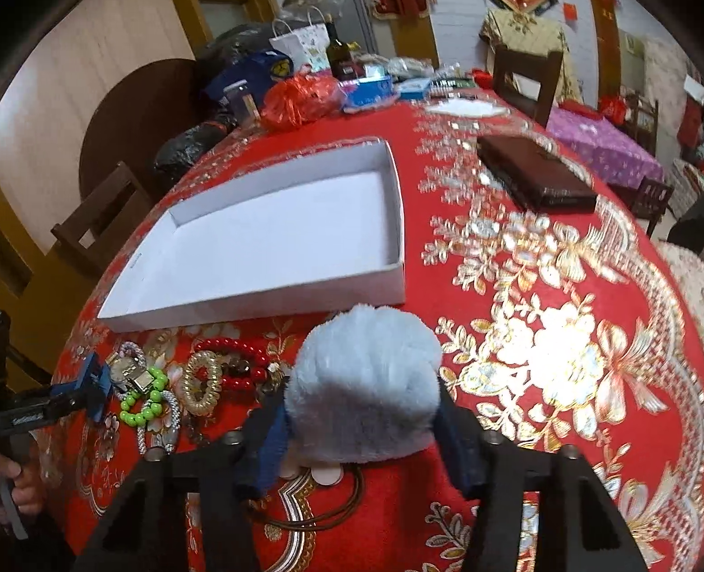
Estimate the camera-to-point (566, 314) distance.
About 0.138 m
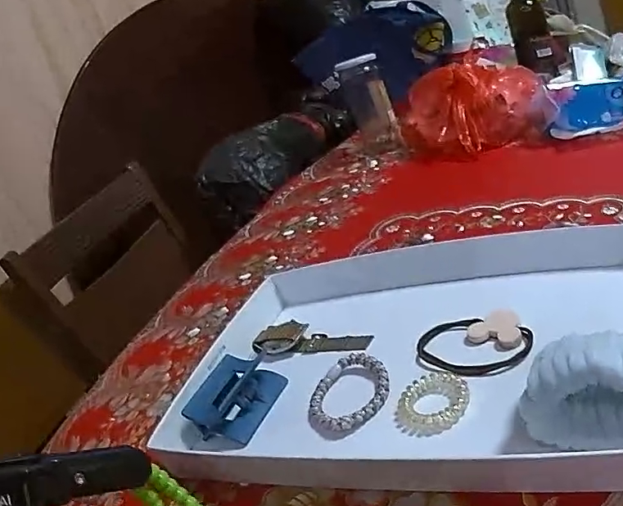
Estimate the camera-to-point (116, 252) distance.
About 1.041 m
